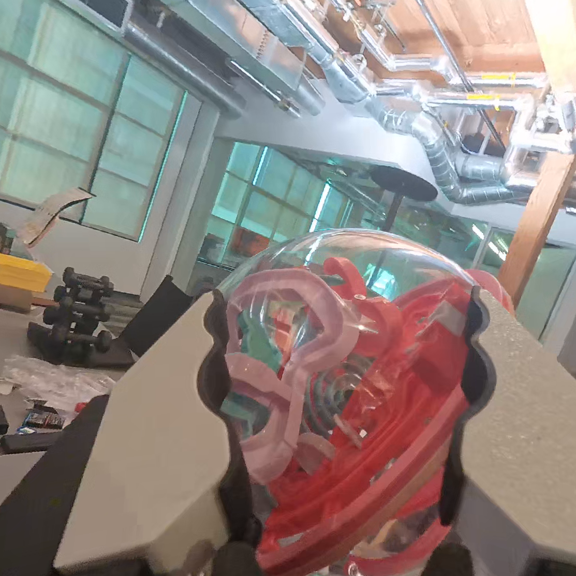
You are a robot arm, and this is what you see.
(1) camera to the surface at [376, 292] distance pls
Solution: approx. 15.3 centimeters
(2) Which of these two is further from the camera: the surface at [387, 72], the surface at [348, 337]?
Solution: the surface at [387, 72]
(3) Looking at this photo, what's the depth of the surface at [324, 92]?
Solution: approx. 465.7 centimeters
(4) Is the surface at [5, 393] further back in the scene than the surface at [215, 358]? Write 1 for yes and 0 for no.
Solution: 1
(5) How far from the camera would you say the surface at [369, 522] is?
Solution: approx. 11.0 centimeters
(6) Now find how far the surface at [387, 72] is from the surface at [376, 292].
Solution: approx. 426.4 centimeters
